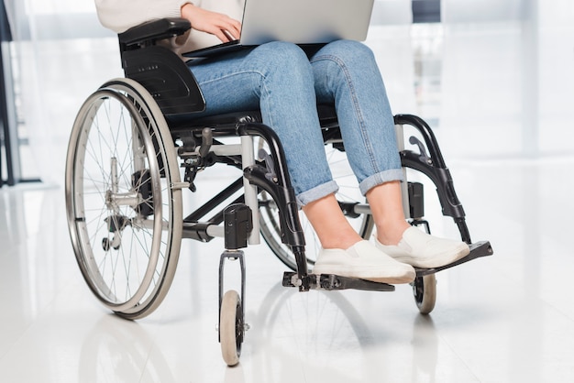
To pick up the blue jeans, how wide is it across (metres)? Leave out the unit.
0.32
Depth estimate for the blue jeans, please. Report lengths in metres. Leave out the unit.
2.70
longest dimension the large wheelchair wheel @ <124, 198>
Report lengths in metres. Leave out the unit.
0.63
Between the white sneaker @ <363, 264> and the large wheelchair wheel @ <124, 198>, which is further from where the shot was taken?
large wheelchair wheel
What's the camera depth reading for the wheelchair (metres)? Leave out the unit.
2.81
What's the spatial distance between the white sneaker @ <363, 264> and the wheelchair @ <171, 161> (metres)? Leave out the unit.
0.53
will need to grip the white sneaker @ <363, 264>, how wide is it
Report lengths in metres. Leave out the unit.
0.08
